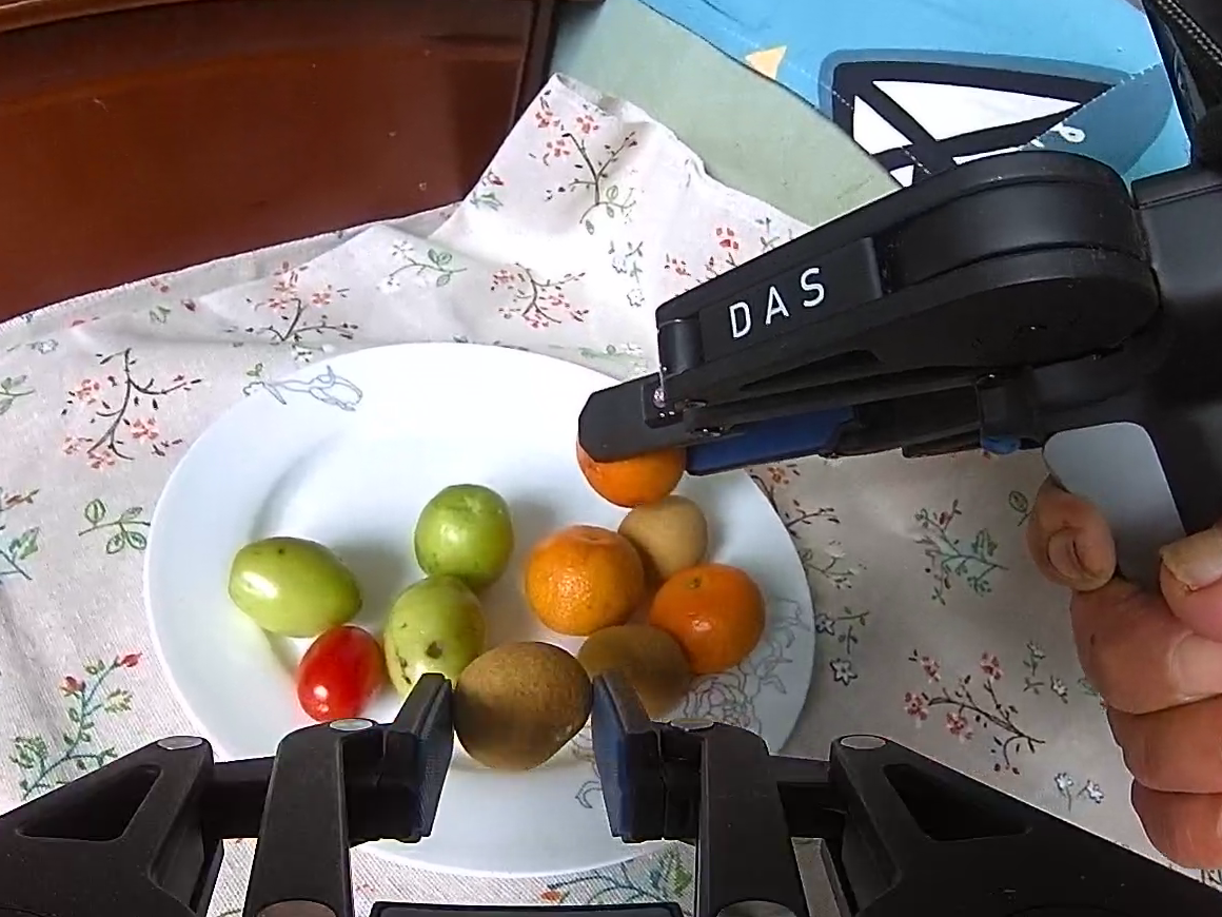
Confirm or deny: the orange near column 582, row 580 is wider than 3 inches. no
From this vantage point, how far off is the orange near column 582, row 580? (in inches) 8.4 inches
